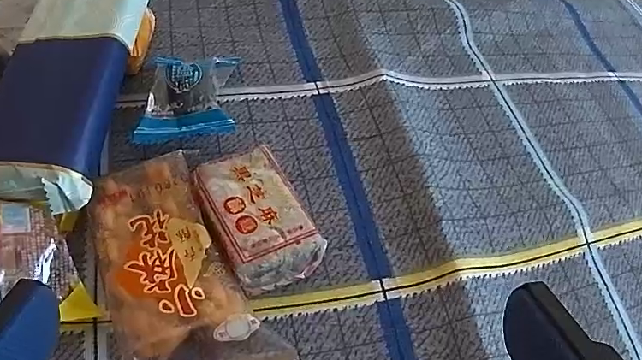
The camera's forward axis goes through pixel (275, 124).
**Question:** Provide the 3D position vector of the blue-and-pale long packet in the camera's frame, axes x right, y up, z backward, in inches.
**Answer:** [-3.3, 0.6, -7.5]

